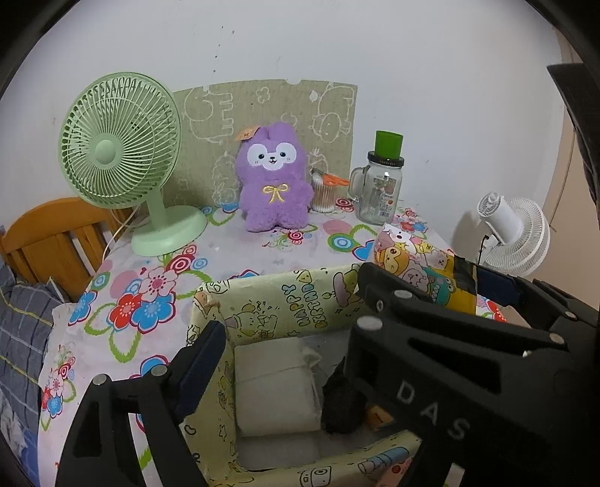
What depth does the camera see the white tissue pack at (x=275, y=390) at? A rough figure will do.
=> 164 mm
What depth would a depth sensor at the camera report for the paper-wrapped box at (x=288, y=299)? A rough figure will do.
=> 192 mm
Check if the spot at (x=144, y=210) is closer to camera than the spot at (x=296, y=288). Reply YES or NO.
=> NO
